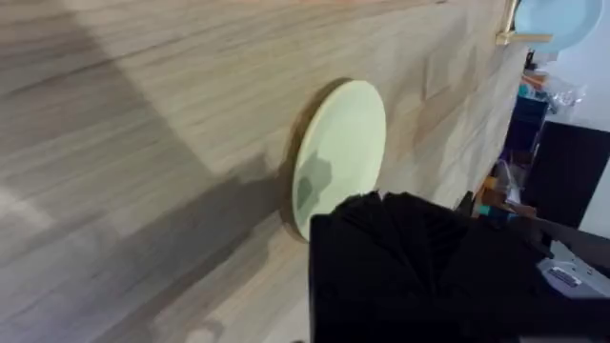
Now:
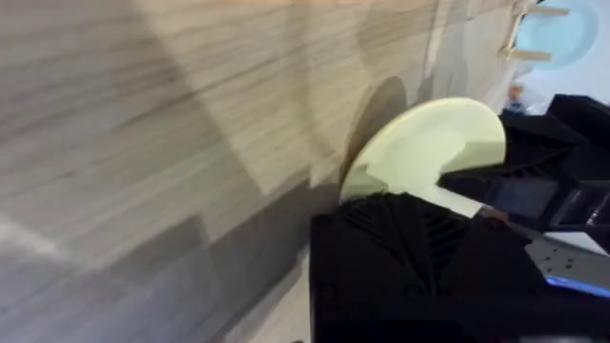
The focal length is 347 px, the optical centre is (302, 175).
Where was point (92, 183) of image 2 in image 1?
out of view
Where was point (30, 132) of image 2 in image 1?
out of view
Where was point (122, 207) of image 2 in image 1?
[28, 165]
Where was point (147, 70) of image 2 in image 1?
[34, 47]
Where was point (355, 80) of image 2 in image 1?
[288, 61]
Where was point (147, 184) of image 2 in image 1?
[51, 146]
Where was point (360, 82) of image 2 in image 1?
[295, 64]
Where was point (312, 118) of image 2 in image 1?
[238, 96]
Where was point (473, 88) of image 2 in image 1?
[463, 73]
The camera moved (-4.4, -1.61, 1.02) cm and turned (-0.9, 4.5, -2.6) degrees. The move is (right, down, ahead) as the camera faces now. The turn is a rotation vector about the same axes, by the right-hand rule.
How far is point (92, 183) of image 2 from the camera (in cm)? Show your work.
Same point in image 1: out of view, so can't triangulate
Depth by eye ≈ 7.7 cm
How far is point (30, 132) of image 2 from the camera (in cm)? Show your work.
Same point in image 1: out of view, so can't triangulate
Depth by eye ≈ 6.4 cm
